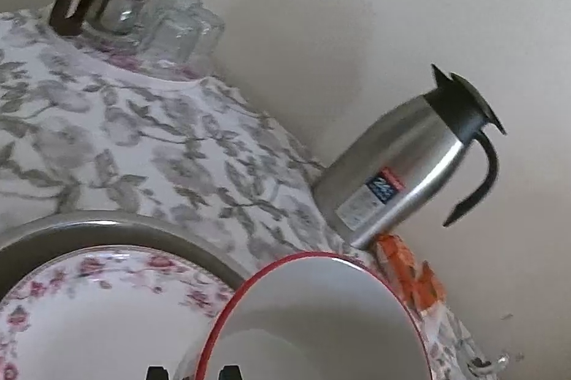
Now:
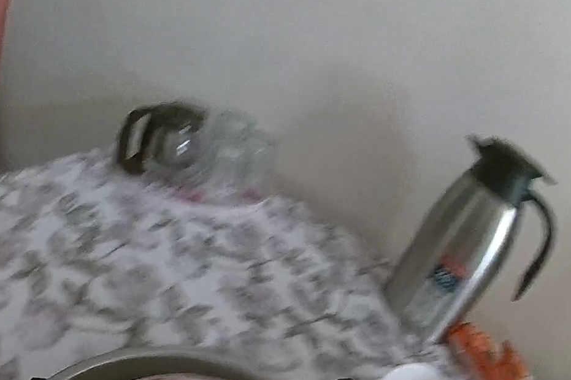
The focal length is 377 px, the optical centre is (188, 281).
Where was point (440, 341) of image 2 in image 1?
[364, 247]
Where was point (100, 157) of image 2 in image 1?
[30, 18]
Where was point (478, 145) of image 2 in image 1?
[437, 76]
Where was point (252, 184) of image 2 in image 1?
[191, 61]
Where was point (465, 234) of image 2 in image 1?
[409, 151]
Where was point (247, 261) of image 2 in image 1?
[181, 135]
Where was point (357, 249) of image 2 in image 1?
[289, 143]
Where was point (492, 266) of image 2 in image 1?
[429, 189]
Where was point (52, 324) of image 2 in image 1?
out of view
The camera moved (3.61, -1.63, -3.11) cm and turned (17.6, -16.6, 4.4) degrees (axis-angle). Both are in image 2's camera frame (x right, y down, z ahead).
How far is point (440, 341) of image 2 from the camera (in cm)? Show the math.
Same point in image 1: (364, 247)
Lens distortion: too large to triangulate
Depth ≈ 42.9 cm
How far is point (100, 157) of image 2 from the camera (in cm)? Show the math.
Same point in image 1: (30, 18)
Lens distortion: too large to triangulate
Depth ≈ 60.1 cm
